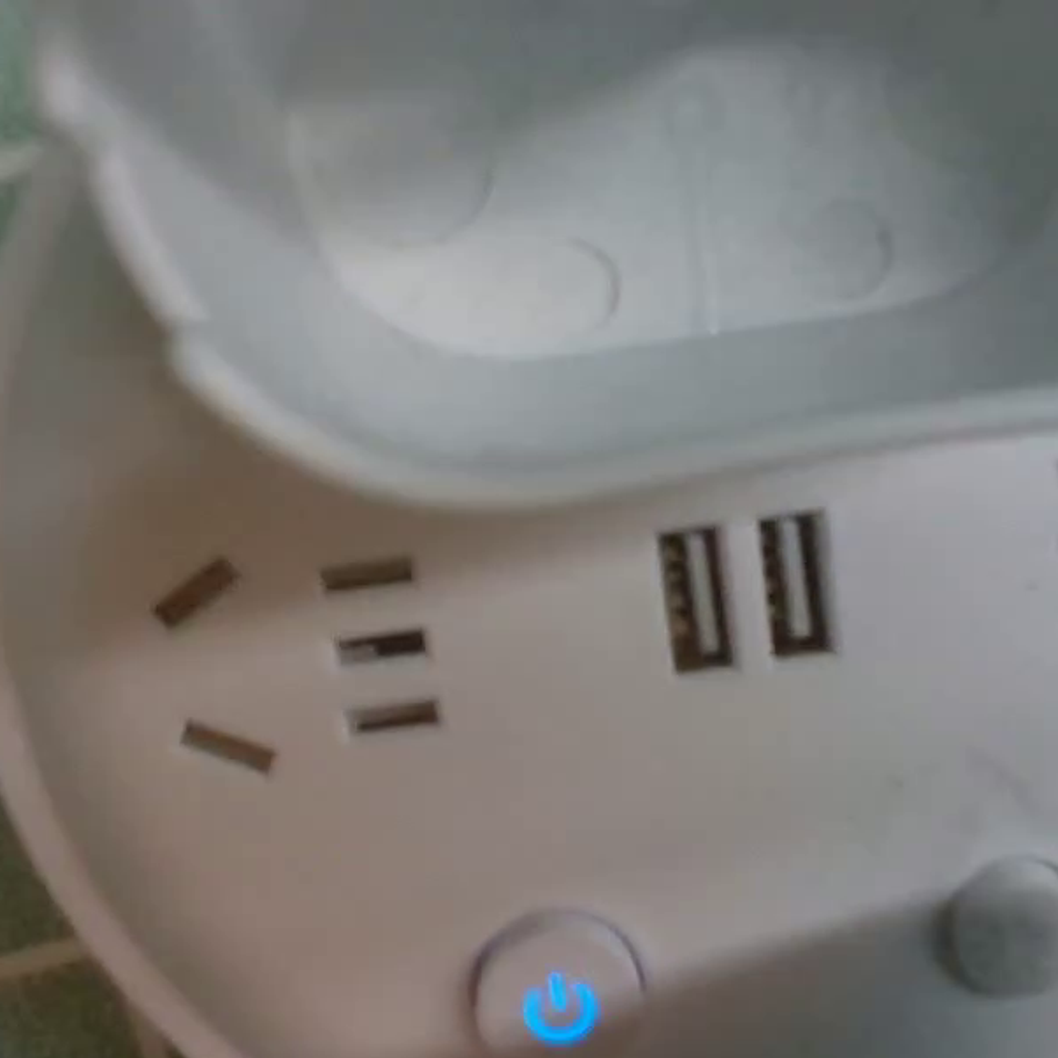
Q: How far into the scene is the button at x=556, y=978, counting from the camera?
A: 141 millimetres
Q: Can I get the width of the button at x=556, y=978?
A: 15 millimetres
